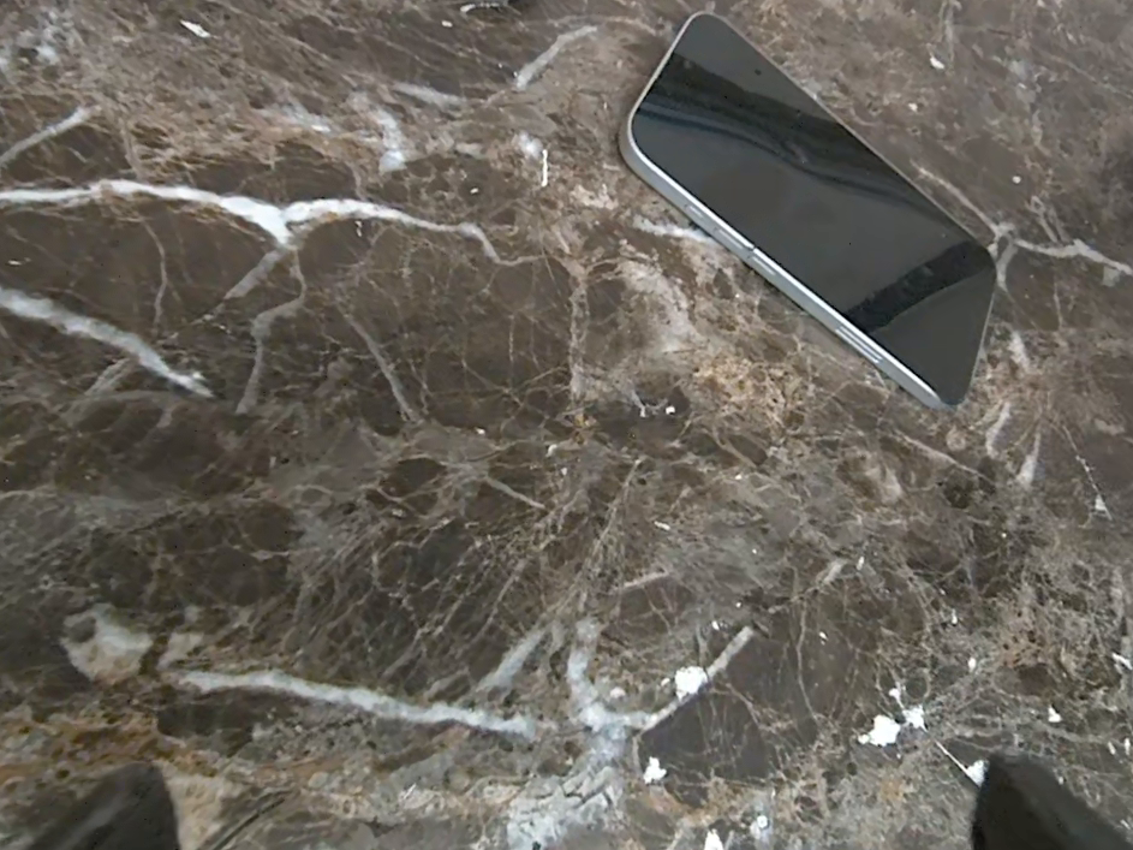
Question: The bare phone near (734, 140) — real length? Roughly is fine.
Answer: 145mm.

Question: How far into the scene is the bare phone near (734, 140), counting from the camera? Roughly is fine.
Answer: 273mm.

